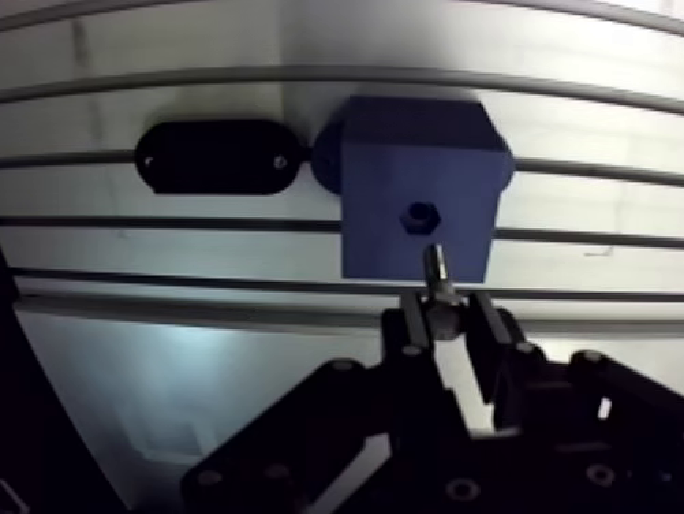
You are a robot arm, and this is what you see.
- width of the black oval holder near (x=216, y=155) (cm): 4
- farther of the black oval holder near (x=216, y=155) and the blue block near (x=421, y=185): black oval holder
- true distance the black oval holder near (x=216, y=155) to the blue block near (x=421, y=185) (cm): 13
